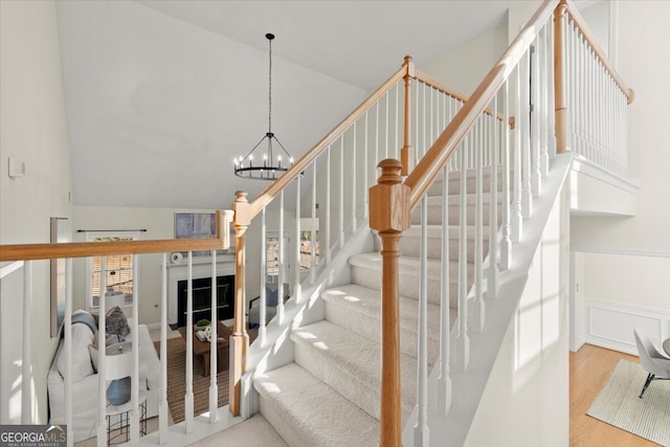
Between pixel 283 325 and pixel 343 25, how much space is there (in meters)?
4.00

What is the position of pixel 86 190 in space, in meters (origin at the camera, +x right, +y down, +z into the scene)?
(-4.31, -0.58, 5.61)

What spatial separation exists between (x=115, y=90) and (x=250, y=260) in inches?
173

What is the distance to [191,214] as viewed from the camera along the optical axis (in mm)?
6988

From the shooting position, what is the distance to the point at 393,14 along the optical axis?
160 inches

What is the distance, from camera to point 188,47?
433 cm

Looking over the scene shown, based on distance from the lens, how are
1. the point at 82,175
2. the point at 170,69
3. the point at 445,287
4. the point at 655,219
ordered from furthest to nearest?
the point at 82,175
the point at 170,69
the point at 655,219
the point at 445,287

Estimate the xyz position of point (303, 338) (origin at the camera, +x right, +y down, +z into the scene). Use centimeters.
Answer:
(-18, 66, 187)

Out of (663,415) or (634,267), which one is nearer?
(663,415)

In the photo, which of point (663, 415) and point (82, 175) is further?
point (82, 175)

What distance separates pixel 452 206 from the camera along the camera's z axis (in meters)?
2.18

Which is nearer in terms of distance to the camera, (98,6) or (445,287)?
(445,287)

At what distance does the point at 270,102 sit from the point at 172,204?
10.0 ft

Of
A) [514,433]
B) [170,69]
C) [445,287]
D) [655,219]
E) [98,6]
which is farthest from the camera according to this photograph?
[170,69]

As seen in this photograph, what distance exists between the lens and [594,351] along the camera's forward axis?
5.44 metres

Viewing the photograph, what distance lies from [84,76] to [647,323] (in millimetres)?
8810

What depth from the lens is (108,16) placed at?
3768mm

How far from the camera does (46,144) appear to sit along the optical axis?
2.87m

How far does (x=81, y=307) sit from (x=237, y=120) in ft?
14.9

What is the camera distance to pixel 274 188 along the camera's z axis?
6.28ft

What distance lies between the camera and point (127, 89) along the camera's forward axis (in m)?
4.45

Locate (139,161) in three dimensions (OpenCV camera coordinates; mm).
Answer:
(-3285, -1039, 5449)

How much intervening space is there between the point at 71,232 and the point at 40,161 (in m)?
3.75
